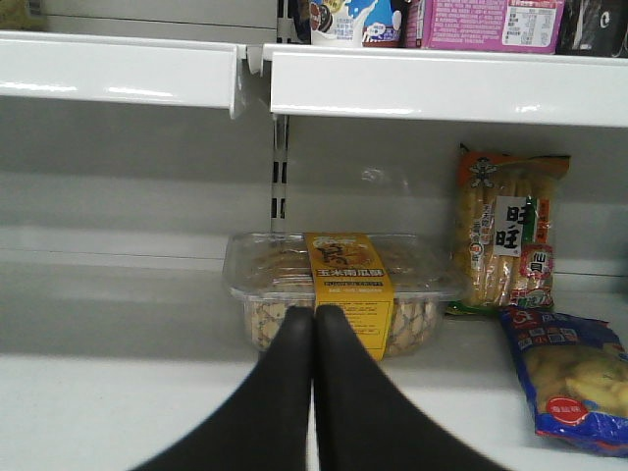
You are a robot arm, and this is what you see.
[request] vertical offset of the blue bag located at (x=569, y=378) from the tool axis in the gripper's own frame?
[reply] Move 21.7 centimeters down.
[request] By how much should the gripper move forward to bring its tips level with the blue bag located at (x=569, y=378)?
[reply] 24.8 centimeters more.
